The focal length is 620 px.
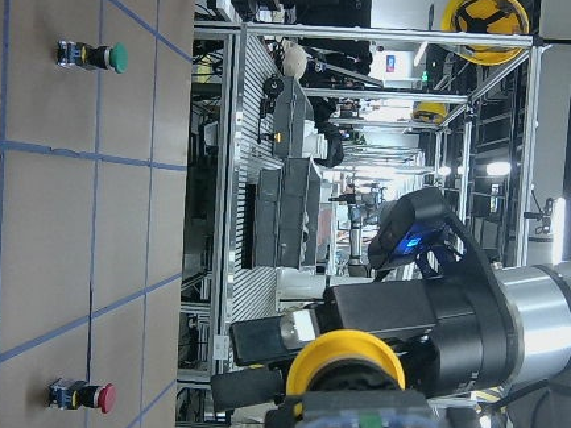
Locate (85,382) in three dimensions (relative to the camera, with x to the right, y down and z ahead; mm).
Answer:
(-282, 239, 891)

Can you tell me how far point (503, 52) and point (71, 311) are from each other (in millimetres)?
1781

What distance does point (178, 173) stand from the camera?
4.298 ft

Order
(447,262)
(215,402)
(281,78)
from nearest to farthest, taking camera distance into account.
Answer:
1. (215,402)
2. (447,262)
3. (281,78)

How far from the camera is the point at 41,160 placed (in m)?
0.770

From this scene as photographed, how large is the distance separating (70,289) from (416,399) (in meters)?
0.785

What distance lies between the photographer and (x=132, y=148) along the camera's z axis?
1052 mm

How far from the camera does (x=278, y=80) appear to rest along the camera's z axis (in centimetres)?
214.7

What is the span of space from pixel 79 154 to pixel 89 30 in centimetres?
17.2

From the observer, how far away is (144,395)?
118.6 centimetres

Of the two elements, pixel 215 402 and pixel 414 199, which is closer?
pixel 215 402

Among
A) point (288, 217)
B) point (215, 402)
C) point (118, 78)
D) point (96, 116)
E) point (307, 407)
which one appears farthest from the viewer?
point (288, 217)

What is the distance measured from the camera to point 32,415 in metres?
0.784

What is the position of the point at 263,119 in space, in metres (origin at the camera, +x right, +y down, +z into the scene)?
(-0.073, -0.312, 2.041)

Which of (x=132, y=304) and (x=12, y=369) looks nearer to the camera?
(x=12, y=369)

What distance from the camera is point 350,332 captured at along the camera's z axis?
228 millimetres

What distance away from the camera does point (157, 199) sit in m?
1.191

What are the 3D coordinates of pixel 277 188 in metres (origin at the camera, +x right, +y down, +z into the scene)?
(-0.025, -0.081, 2.016)

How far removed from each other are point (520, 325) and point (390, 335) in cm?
9.2

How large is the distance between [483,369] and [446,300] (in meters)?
0.042

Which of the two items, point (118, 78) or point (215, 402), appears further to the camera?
point (118, 78)

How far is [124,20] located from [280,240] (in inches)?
43.67

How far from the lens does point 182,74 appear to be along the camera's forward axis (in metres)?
1.278
